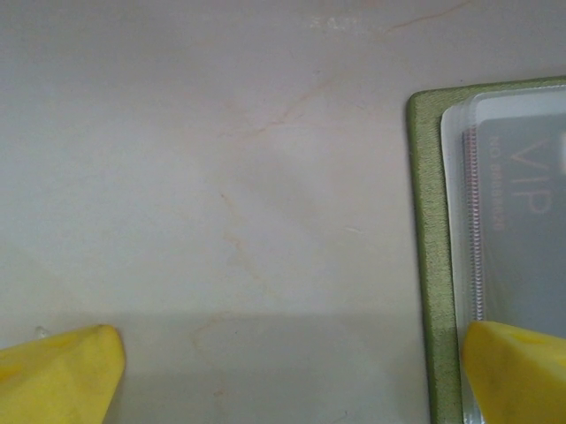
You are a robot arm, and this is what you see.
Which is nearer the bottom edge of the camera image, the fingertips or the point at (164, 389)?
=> the point at (164, 389)
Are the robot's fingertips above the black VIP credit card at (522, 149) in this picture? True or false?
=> false
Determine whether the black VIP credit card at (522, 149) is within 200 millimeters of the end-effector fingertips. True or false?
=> true
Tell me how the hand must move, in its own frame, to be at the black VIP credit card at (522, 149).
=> right: 65 millimeters, up: 46 millimeters, forward: 26 millimeters
